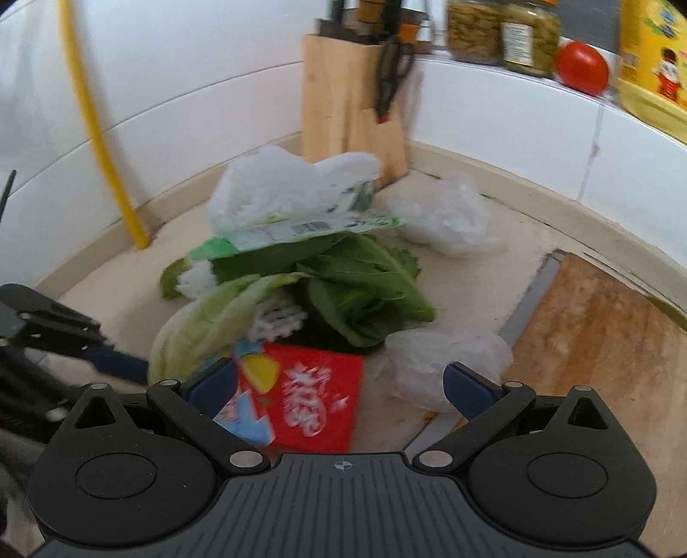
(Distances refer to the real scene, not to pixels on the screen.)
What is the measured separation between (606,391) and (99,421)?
0.27m

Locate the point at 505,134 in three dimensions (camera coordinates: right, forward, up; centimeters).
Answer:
(19.7, 32.1, 19.1)

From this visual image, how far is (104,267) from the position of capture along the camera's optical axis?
1.174 ft

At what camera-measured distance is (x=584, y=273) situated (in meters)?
0.24

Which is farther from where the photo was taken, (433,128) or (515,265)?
(433,128)

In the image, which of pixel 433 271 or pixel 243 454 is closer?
pixel 243 454

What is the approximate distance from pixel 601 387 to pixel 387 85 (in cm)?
37.4

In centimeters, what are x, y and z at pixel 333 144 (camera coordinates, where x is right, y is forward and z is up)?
(-1.5, 40.3, 19.9)

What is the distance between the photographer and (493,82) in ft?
0.95

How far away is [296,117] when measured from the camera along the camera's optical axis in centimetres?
49.2

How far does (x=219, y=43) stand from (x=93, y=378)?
0.46 metres

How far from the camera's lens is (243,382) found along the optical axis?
0.17 m

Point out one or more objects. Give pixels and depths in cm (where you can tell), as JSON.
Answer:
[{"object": "knife block", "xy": [352, 112], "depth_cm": 34.6}, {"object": "crumpled clear plastic bag", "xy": [438, 363]}]

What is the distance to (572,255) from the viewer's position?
0.25 m

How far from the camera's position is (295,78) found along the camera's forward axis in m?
0.45

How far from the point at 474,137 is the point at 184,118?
40.0cm

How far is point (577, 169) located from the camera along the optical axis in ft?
0.89

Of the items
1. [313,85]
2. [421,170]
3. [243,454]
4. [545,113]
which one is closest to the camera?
[243,454]
